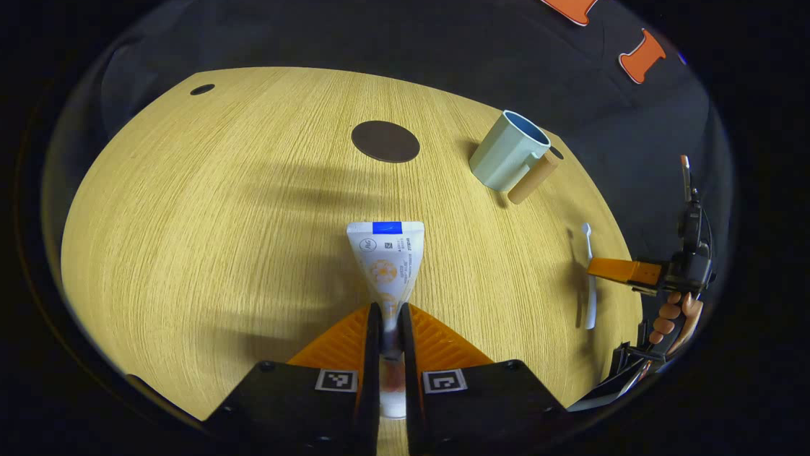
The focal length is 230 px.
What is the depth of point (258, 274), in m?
0.164
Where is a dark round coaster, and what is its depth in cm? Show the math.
Position in the image: (385, 141)
Edge pixels: (352, 130), (419, 153)
Size in pixels = sqrt((419 - 352)^2 + (153 - 130)^2) = 71 px
Physical size: about 10.0 cm
Depth = focal length * physical size / size in pixels = 230 * 10.0 / 71 = 32.4 cm
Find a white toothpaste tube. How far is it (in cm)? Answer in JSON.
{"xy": [386, 256], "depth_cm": 13.3}
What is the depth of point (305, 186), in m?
0.230
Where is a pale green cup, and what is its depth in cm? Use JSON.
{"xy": [508, 149], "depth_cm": 26.0}
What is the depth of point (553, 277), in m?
0.241
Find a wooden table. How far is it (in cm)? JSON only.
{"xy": [216, 220], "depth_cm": 17.8}
